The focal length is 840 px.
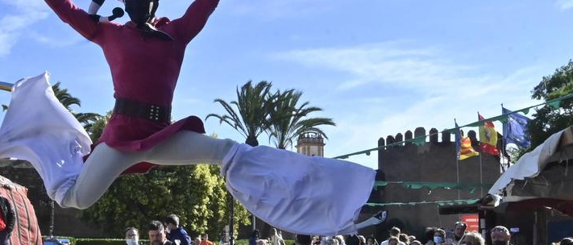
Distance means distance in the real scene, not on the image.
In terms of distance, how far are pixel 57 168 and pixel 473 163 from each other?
151ft

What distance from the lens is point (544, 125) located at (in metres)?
31.9

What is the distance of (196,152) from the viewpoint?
15.0 feet

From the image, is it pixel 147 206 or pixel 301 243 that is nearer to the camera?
pixel 301 243

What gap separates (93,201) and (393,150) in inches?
1830

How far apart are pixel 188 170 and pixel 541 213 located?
60.0ft

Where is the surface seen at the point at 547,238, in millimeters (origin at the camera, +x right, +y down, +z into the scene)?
(6001, 2690, 19817)

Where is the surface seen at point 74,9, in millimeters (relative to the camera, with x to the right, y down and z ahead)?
(-1293, -692, 5048)

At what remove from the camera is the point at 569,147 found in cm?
615

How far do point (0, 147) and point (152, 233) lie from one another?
13.4ft

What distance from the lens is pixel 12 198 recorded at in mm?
20317

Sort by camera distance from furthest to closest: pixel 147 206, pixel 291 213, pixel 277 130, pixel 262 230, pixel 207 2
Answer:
pixel 262 230 → pixel 147 206 → pixel 277 130 → pixel 207 2 → pixel 291 213

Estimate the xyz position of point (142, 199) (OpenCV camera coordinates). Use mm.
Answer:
(-6057, 3232, 34849)

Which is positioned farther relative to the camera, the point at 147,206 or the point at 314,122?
the point at 147,206

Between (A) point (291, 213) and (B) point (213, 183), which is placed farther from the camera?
(B) point (213, 183)

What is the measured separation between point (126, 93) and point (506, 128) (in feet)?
80.8

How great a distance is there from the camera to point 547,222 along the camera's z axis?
19.8 m

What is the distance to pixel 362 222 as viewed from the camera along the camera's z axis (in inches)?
164

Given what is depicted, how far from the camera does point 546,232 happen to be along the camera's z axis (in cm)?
1996

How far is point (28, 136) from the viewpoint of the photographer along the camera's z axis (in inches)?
211

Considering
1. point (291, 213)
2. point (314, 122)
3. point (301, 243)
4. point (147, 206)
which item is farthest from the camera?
point (147, 206)

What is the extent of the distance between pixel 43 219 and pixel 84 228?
212 centimetres

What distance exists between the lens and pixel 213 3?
5105 mm
